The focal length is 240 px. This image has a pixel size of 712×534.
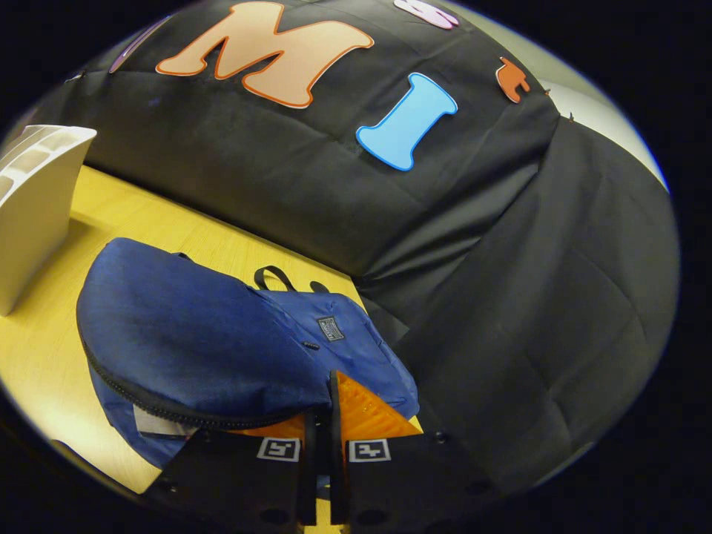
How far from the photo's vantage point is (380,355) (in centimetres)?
31.8

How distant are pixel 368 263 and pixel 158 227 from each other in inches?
20.29

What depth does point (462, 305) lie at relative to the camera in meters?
0.741

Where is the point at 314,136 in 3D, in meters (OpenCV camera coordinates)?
(-0.070, -0.289, 0.388)

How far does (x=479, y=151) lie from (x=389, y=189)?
0.319 metres

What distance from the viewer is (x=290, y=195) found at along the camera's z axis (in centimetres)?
45.7

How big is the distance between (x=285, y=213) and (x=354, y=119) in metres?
0.276

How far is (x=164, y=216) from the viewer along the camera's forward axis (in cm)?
33.5

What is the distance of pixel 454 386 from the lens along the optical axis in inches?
26.85

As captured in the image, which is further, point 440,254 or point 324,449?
point 440,254

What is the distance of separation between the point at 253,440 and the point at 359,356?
0.255 meters

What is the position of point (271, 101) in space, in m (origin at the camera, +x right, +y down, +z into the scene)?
(-0.142, -0.352, 0.314)

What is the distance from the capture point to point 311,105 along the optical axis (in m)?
0.342

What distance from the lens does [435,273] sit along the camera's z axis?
29.69 inches

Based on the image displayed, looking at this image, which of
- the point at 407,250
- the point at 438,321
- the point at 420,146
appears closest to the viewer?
the point at 420,146

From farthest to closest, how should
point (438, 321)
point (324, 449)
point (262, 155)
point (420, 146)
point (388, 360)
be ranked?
point (438, 321), point (420, 146), point (262, 155), point (388, 360), point (324, 449)

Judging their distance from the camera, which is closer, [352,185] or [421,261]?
[352,185]

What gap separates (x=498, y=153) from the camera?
536mm

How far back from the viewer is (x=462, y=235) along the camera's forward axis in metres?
0.681

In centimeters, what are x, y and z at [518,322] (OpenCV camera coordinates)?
(54.6, 19.9, 62.3)

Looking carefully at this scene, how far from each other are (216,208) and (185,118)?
0.797ft

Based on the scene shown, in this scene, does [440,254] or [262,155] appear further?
[440,254]

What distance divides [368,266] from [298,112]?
0.469 m
